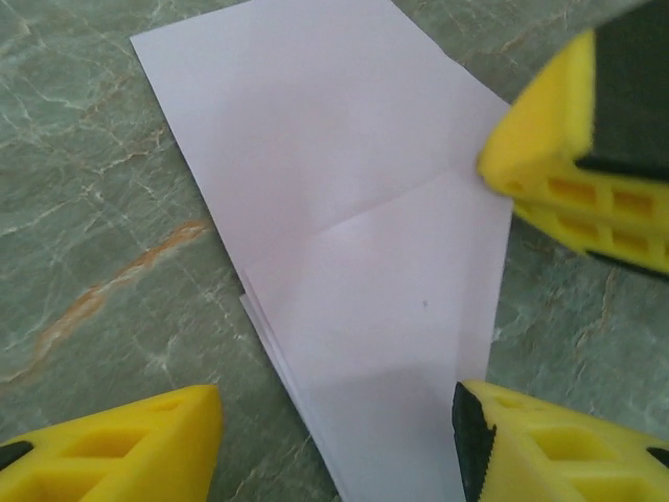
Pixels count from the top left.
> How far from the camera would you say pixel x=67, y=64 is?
13.7 cm
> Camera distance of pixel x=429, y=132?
15.6 cm
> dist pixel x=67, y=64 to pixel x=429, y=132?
12.9 cm
